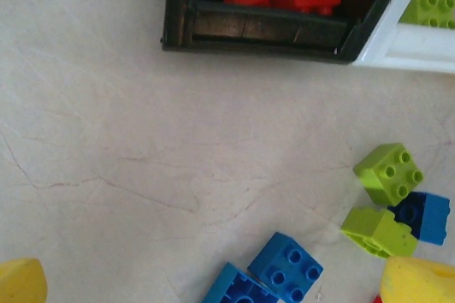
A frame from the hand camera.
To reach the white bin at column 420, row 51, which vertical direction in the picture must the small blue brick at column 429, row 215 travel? up
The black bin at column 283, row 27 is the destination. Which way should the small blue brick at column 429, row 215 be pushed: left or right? left
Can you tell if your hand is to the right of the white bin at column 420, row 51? no
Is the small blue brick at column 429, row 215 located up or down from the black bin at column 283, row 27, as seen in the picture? down
